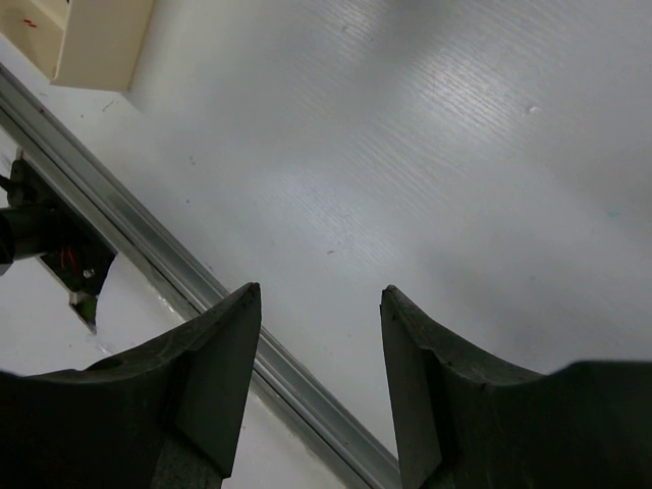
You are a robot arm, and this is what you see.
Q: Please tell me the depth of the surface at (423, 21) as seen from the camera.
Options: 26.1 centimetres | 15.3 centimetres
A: 26.1 centimetres
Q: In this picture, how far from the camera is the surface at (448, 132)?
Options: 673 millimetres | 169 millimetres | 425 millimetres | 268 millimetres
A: 268 millimetres
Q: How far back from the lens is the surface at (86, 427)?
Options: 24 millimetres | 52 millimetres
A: 52 millimetres
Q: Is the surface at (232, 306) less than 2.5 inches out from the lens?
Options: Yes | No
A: No
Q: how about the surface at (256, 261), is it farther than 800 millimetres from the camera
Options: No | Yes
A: No
